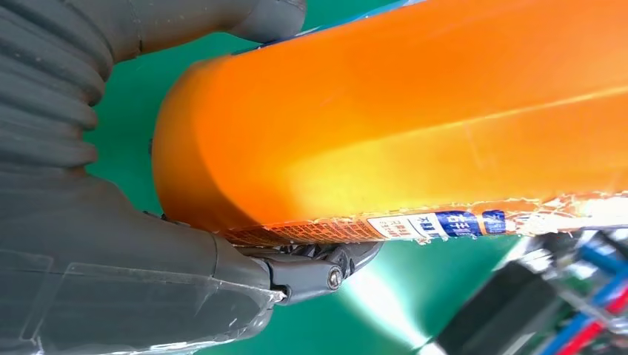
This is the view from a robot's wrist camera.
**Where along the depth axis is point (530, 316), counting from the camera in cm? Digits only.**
59.5

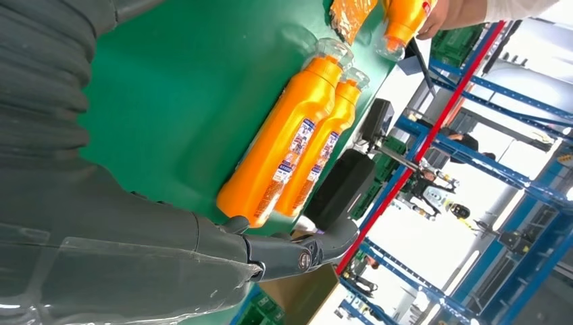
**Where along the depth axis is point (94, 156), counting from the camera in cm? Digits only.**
25.6

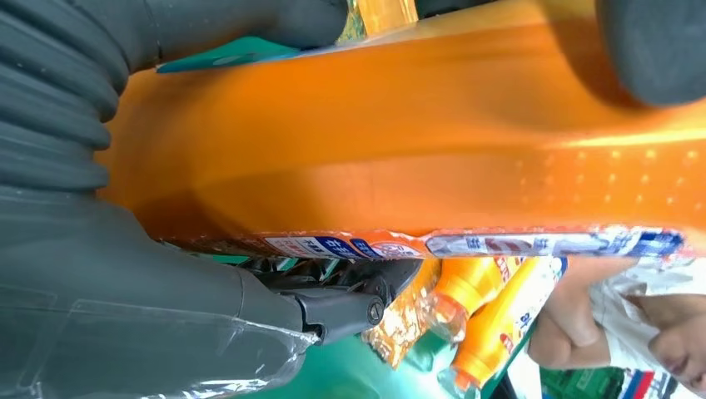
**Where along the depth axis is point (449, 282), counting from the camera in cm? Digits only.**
44.0

